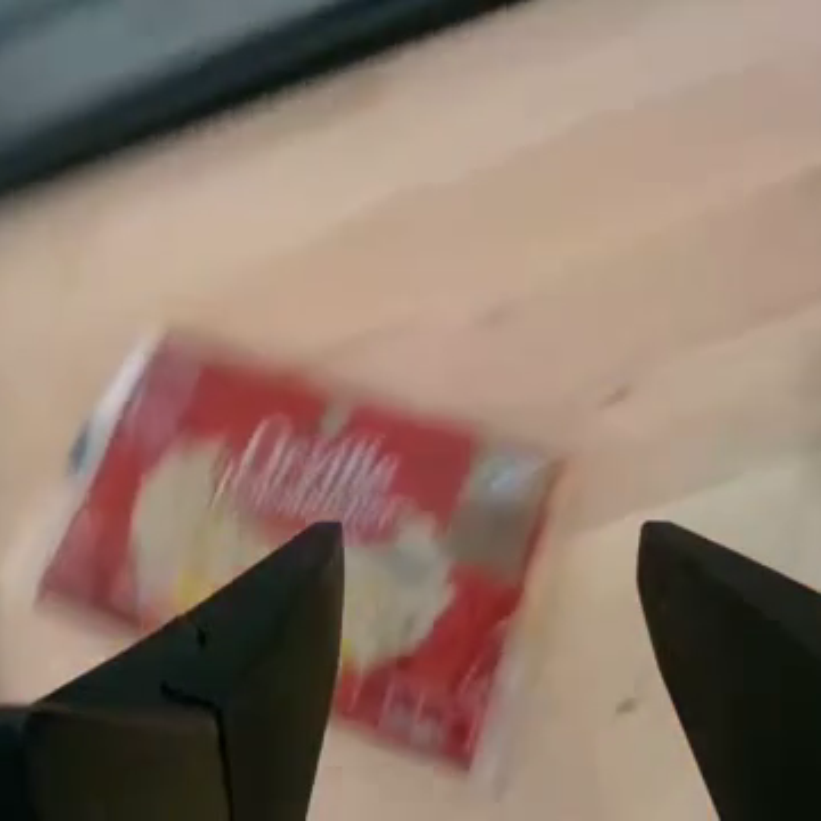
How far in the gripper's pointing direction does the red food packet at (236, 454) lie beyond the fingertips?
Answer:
Estimated 13.8 cm.
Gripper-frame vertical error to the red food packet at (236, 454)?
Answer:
It's 4.3 cm down.
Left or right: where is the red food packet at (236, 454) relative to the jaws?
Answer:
Left.
